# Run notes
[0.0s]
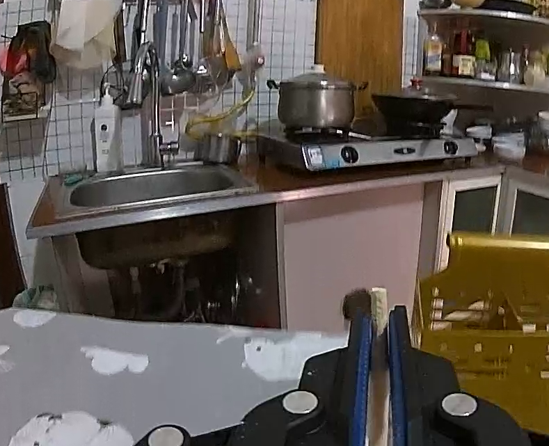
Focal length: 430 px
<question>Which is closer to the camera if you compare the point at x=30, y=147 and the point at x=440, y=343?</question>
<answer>the point at x=440, y=343</answer>
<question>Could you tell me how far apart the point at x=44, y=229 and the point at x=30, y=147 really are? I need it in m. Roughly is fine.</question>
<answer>0.6 m</answer>
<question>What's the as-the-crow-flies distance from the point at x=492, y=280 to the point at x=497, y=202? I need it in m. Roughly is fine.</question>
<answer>1.3 m</answer>
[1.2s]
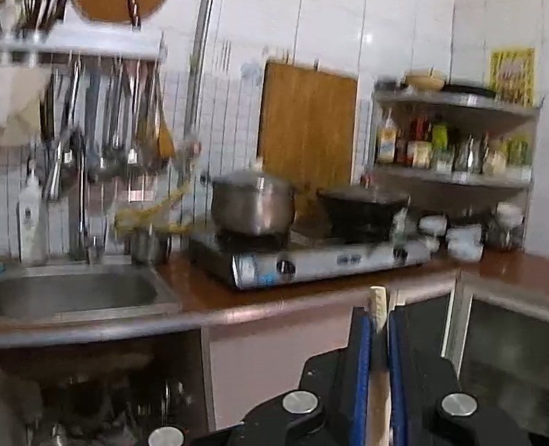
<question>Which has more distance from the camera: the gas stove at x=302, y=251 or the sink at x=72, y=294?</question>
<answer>the gas stove</answer>
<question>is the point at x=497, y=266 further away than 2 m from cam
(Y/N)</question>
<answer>N</answer>
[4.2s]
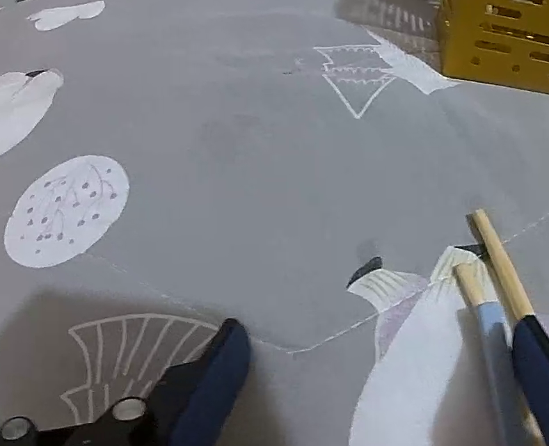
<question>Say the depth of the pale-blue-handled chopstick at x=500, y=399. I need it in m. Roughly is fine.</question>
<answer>0.1 m</answer>
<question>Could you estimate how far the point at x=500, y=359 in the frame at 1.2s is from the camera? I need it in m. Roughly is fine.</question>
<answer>1.3 m</answer>
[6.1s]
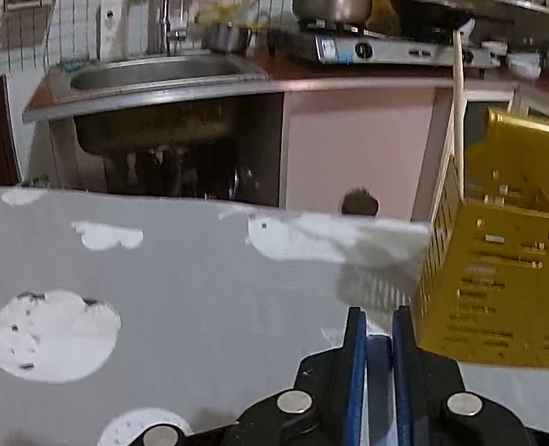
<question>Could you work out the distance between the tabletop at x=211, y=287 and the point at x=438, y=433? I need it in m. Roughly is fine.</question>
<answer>0.3 m</answer>
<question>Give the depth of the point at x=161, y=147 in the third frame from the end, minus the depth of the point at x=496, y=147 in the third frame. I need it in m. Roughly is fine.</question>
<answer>1.2 m</answer>
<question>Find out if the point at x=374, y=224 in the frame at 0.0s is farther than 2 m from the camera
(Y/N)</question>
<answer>N</answer>
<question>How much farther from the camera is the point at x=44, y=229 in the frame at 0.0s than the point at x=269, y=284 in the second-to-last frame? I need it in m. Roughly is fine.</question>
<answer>0.7 m</answer>
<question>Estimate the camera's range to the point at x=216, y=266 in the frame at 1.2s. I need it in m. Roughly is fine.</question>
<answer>1.1 m</answer>
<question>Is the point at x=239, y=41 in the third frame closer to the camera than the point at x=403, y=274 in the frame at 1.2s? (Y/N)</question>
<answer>Y</answer>
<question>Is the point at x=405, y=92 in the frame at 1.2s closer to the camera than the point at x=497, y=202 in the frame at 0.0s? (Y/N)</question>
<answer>N</answer>
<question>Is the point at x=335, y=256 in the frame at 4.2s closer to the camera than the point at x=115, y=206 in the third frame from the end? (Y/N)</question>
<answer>Y</answer>
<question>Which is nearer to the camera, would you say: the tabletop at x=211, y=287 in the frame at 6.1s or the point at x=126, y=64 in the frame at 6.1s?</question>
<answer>the tabletop at x=211, y=287 in the frame at 6.1s</answer>
